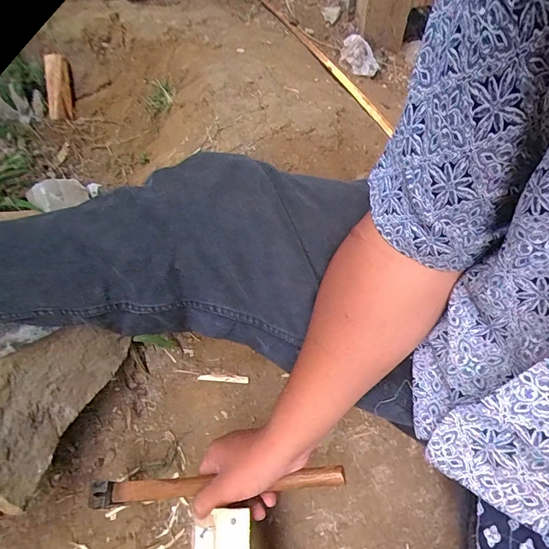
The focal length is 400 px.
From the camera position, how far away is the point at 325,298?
351mm

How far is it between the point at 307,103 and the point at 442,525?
0.725 m

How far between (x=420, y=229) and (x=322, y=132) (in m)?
0.508

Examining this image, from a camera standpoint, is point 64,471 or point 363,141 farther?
point 363,141

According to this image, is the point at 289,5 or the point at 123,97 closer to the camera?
the point at 123,97

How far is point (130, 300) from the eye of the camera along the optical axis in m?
0.418

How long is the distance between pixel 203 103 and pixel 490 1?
2.071ft

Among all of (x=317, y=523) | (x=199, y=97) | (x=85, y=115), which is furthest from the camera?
(x=85, y=115)

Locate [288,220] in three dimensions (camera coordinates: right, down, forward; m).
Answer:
(0.013, -0.051, 0.378)

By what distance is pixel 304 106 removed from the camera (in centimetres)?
77.9

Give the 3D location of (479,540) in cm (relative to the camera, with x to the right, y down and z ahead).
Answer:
(14.9, 19.4, 29.2)

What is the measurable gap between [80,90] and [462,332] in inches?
39.49

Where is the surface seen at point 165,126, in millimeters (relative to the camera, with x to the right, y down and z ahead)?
(-222, -300, 815)

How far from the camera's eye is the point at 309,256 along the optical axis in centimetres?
37.8

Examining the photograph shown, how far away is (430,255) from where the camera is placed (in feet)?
0.963

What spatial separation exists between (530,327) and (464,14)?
19.0 cm

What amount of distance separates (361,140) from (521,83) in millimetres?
601

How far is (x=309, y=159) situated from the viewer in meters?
0.717

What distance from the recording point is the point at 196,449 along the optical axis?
1.816 ft

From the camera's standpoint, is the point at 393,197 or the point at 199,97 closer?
the point at 393,197

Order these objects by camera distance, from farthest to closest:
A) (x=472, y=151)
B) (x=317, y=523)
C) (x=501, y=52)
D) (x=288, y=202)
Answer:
(x=317, y=523), (x=288, y=202), (x=472, y=151), (x=501, y=52)

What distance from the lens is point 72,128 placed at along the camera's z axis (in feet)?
2.859

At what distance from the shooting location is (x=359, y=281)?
1.057ft
